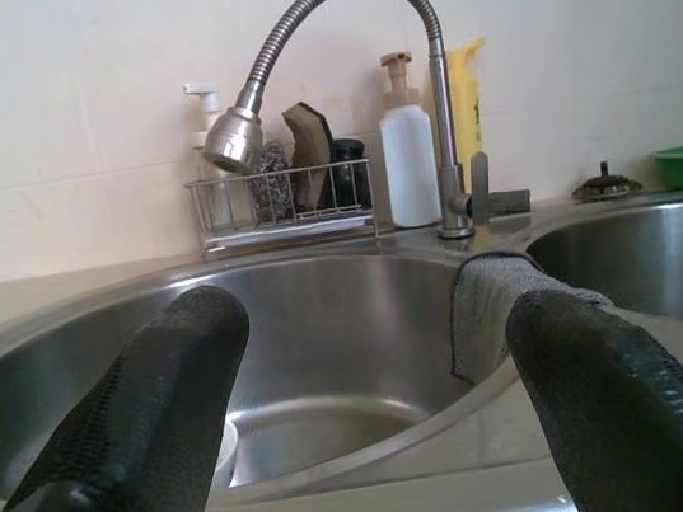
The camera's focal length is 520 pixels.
Point (434, 380) or point (24, 41), which one's closer?
a. point (434, 380) b. point (24, 41)
Answer: a
What's the range from the camera to point (354, 130)?
a. 115.9 centimetres b. 60.3 centimetres
Answer: b
How far off is point (130, 134) from whoever took this picture?
a. 113.0 centimetres b. 59.0 centimetres
Answer: b
What is the distance between the camera and point (42, 259)?
a. 125.8 centimetres b. 257.4 centimetres c. 61.5 centimetres d. 30.0 centimetres
Answer: c
What's the depth to point (397, 80)?
a. 55.6 centimetres b. 95.5 centimetres
Answer: a
